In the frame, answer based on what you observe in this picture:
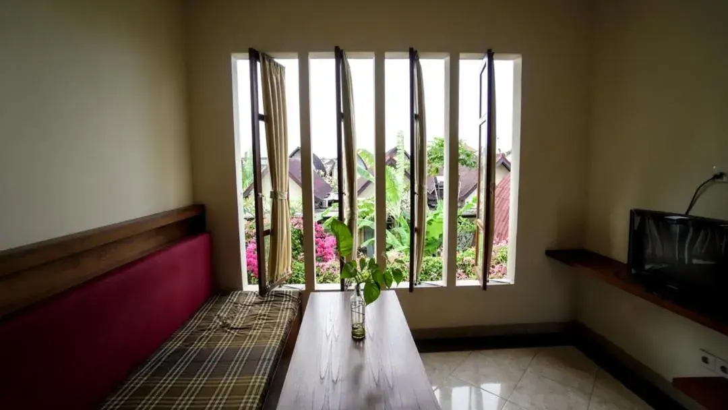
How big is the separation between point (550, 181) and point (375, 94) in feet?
5.48

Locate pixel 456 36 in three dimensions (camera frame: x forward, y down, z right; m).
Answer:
(2.33, -1.37, 0.76)

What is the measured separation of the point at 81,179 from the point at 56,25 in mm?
669

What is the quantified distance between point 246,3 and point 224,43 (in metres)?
0.36

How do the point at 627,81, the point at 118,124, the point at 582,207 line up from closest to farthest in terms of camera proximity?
the point at 118,124
the point at 627,81
the point at 582,207

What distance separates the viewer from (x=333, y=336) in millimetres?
1438

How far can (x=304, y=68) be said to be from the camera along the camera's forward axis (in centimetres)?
231

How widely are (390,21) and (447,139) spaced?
1045 mm

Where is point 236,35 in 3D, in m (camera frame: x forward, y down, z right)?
(2.26, -1.34, -1.01)

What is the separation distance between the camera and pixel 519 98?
2.41 meters

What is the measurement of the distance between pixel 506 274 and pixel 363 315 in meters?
1.83

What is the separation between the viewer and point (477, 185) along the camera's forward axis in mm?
2475

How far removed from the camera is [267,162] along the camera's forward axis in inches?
90.2

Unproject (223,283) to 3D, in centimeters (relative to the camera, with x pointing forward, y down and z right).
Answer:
(243, 67, -119)

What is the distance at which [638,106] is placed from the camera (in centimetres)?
199

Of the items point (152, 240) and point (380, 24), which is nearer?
point (152, 240)

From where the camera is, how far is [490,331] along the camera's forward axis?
8.31 feet

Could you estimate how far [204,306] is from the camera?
2129 millimetres

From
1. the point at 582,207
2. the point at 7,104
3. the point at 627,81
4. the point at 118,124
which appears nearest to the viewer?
the point at 7,104

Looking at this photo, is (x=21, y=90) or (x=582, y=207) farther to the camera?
(x=582, y=207)

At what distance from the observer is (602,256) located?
2299mm

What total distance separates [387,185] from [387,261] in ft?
2.29

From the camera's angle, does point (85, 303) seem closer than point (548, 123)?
Yes
